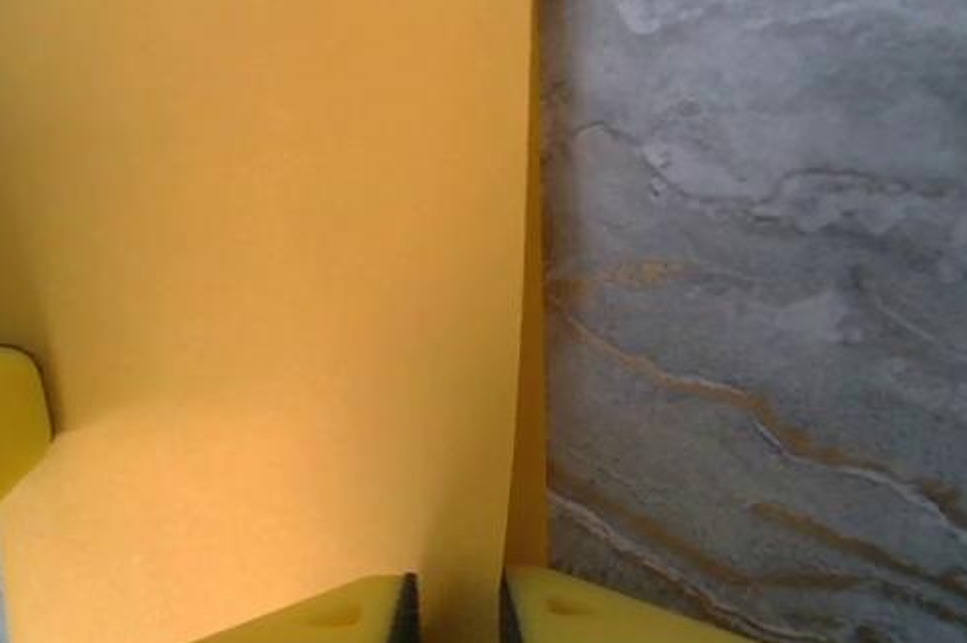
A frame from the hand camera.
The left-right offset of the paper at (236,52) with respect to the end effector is 1.1 inches to the left.
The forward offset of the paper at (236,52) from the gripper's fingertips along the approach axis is 1.3 inches.
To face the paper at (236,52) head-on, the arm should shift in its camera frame up.
